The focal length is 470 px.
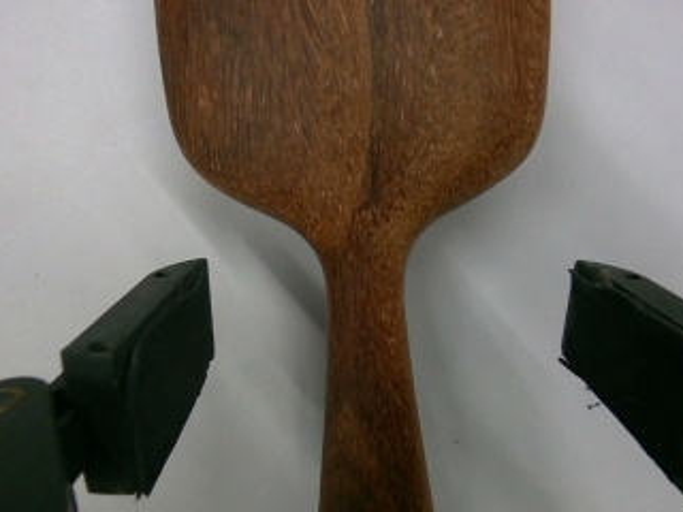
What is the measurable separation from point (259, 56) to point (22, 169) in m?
0.09

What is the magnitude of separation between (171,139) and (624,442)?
0.15 meters

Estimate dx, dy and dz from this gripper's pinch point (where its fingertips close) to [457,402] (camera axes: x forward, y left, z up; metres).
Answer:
(0.014, -0.021, -0.033)

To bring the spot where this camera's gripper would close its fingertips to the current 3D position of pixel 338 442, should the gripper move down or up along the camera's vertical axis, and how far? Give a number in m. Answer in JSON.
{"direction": "down", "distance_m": 0.035}

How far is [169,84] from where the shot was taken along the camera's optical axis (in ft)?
0.32

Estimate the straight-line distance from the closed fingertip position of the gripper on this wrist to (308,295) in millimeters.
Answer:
25

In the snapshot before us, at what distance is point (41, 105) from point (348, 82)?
0.10 metres

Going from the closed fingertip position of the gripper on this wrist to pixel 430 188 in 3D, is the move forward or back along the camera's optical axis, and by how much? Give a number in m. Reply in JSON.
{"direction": "back", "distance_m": 0.018}

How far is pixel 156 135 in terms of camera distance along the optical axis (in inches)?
5.12

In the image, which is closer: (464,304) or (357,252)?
(357,252)

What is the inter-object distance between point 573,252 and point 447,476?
0.231 feet

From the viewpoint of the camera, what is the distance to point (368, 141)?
0.299 feet

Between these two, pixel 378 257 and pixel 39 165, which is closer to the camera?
pixel 378 257

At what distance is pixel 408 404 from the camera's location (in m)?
0.10

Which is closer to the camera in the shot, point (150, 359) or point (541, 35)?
point (150, 359)

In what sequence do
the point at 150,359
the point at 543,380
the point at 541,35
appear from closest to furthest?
the point at 150,359 < the point at 541,35 < the point at 543,380

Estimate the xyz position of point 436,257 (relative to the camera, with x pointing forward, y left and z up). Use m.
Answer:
(0.127, -0.026, 0.000)

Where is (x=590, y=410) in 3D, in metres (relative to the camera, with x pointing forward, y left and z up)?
(0.125, -0.068, -0.042)

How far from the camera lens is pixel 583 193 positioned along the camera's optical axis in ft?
0.41

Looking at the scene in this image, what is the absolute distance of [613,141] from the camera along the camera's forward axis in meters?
0.13

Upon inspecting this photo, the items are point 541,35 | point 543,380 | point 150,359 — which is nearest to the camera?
point 150,359

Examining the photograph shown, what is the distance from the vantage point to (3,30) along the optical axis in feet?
0.43

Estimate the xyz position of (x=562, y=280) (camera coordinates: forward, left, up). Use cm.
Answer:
(12.6, -6.1, -0.7)

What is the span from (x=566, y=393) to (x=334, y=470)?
0.07m

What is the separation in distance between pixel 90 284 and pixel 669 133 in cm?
16.6

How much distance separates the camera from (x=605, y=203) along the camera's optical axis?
0.13 metres

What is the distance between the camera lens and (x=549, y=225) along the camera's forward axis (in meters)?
0.13
